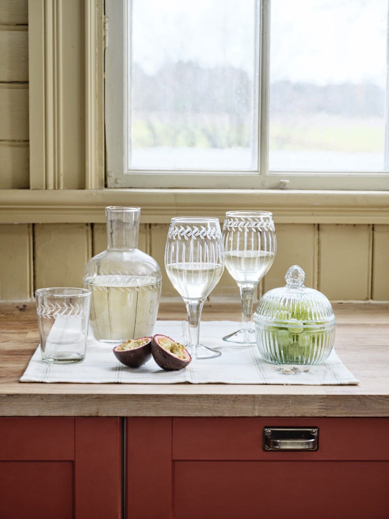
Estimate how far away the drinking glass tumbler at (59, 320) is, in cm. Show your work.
Edge pixels: (63, 287), (63, 363)
Physical size ≈ 10.8 cm
Apparent size = 363 − 287 = 76 px
Focal length ≈ 1180 px
Distance from the camera = focal length × physical size ÷ apparent size = 1180 × 10.8 ÷ 76 = 167.7 cm
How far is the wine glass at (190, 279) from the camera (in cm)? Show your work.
Edge pixels: (194, 217), (194, 359)
Physical size ≈ 20.3 cm
Apparent size = 359 − 217 = 142 px
Distance from the camera = focal length × physical size ÷ apparent size = 1180 × 20.3 ÷ 142 = 168.7 cm
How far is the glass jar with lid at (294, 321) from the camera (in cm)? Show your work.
Edge pixels: (294, 265), (294, 365)
Physical size ≈ 14.2 cm
Apparent size = 365 − 265 = 100 px
Distance from the camera = focal length × physical size ÷ apparent size = 1180 × 14.2 ÷ 100 = 167.6 cm
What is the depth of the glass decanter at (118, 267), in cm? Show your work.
Edge pixels: (109, 206), (133, 338)
Physical size ≈ 20.5 cm
Apparent size = √((133 − 109)² + (338 − 206)²) = 134 px
Distance from the camera = focal length × physical size ÷ apparent size = 1180 × 20.5 ÷ 134 = 180.5 cm
